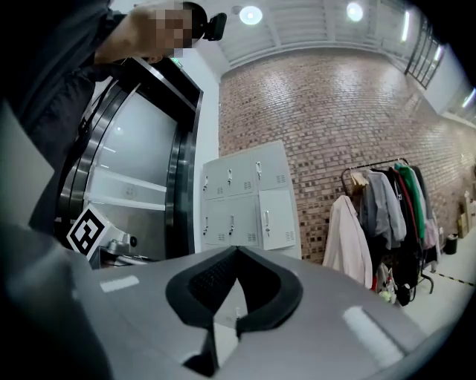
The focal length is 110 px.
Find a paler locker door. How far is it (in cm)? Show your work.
Location: (277, 219)
Endpoints: (274, 190), (280, 247)
Size in the image = √((280 − 274)² + (247 − 190)²) = 57 px
Real size ≈ 41.7 cm
Depth = focal length × real size / size in the image = 110 × 41.7 / 57 = 80.5 cm
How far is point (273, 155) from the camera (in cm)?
96.5
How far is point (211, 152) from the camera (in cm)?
159.8
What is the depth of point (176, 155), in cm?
122.9
